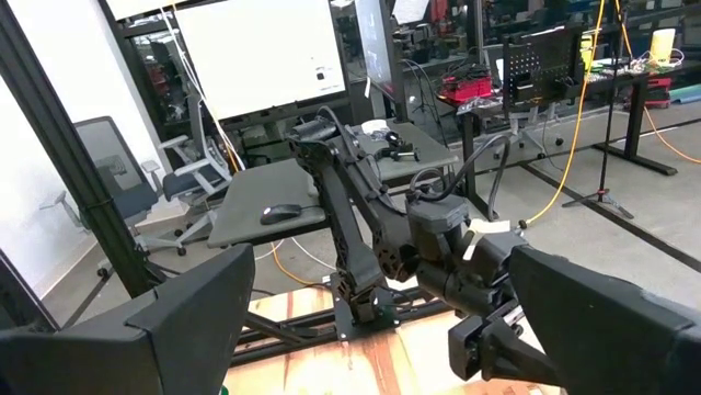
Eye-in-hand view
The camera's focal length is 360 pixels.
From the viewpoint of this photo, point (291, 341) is 69.0 cm away.
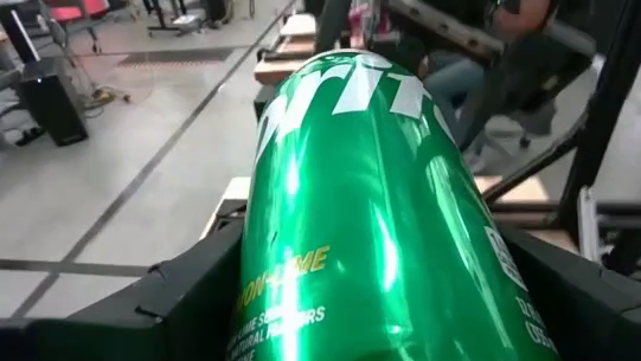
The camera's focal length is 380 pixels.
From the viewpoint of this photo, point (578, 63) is 20.6 cm away.
